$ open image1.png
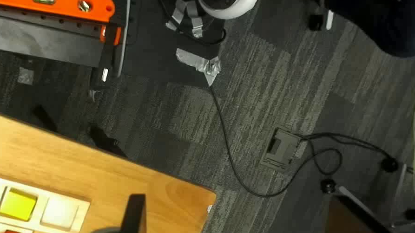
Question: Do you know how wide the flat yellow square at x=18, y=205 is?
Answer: The real width of the flat yellow square at x=18, y=205 is roughly 3.8 centimeters.

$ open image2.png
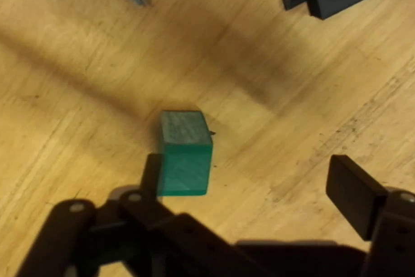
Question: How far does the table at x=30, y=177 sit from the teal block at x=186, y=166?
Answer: The real-world distance between the teal block at x=186, y=166 and the table at x=30, y=177 is approximately 10.8 centimeters.

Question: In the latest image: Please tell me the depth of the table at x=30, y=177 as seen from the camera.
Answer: The distance between the camera and the table at x=30, y=177 comes out to 21.5 centimeters.

